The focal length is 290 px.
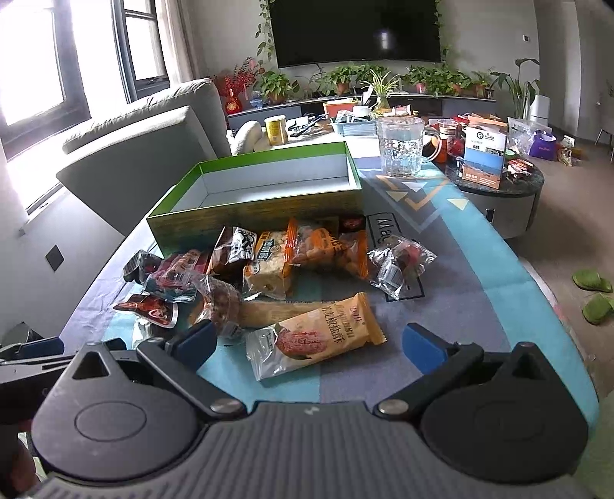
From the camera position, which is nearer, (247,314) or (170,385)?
(170,385)

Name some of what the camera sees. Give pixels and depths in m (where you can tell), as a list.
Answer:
- tan biscuit packet [319, 334]: 0.222 m
- glass mug [401, 148]
- round side table [499, 192]: 0.789 m
- box [253, 219]: 0.326 m

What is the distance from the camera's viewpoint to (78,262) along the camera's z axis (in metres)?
1.026

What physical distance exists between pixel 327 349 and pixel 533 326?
7.71 inches

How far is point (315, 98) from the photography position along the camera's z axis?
7.867 feet

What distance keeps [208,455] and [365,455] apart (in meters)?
0.028

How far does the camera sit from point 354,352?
8.70 inches

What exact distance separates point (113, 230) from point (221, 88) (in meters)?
1.724

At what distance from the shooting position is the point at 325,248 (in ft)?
0.914

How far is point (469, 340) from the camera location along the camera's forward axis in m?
0.208

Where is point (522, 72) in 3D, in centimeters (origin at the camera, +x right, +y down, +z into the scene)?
(234.6, -202.0, 197.2)

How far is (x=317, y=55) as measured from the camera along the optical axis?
7.149 feet

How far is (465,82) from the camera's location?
208.0 centimetres

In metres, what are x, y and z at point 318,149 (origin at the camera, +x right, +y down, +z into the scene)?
(0.014, -0.185, 0.475)

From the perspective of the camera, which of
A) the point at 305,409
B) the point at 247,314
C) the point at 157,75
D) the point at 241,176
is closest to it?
the point at 305,409

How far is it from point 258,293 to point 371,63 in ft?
9.087

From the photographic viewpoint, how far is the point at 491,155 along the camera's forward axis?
2.468ft

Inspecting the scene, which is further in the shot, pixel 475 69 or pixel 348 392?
pixel 475 69
